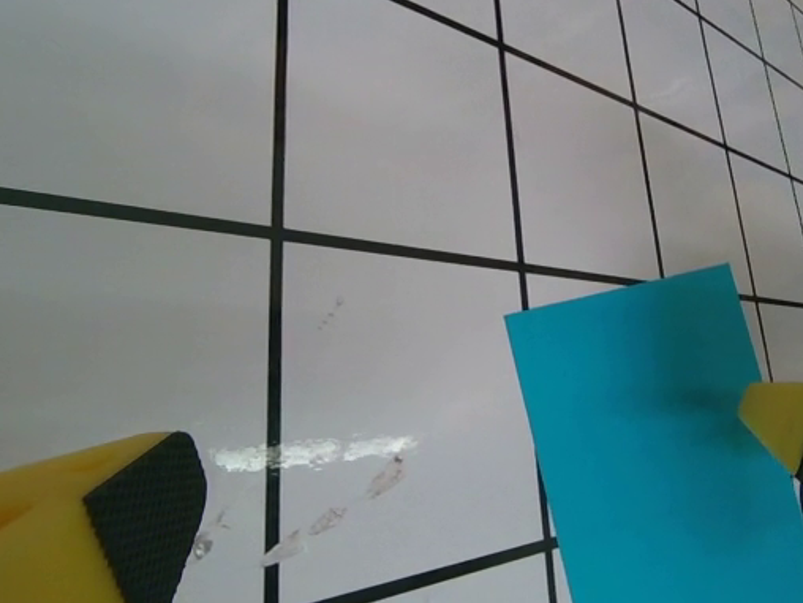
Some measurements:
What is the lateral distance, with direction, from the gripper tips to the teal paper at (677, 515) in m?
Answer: Right: 0.078 meters
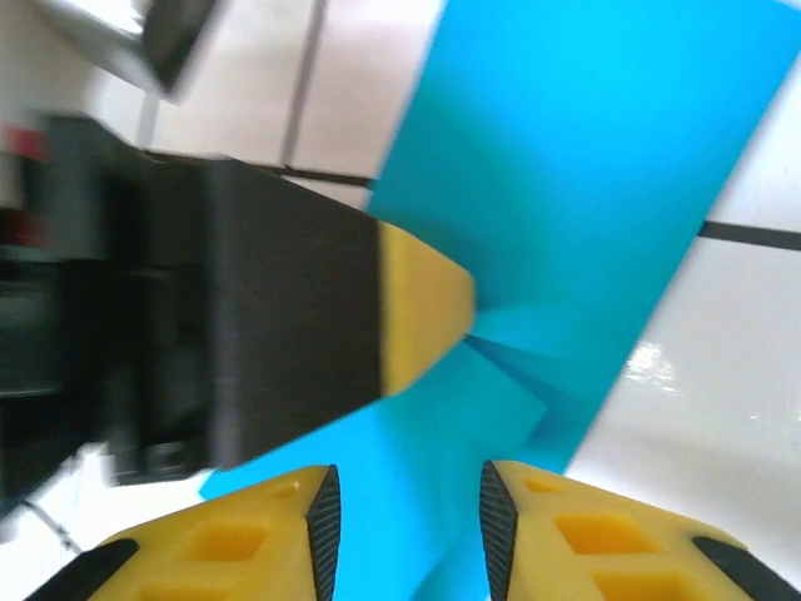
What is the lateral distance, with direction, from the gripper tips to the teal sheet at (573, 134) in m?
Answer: Right: 0.044 meters
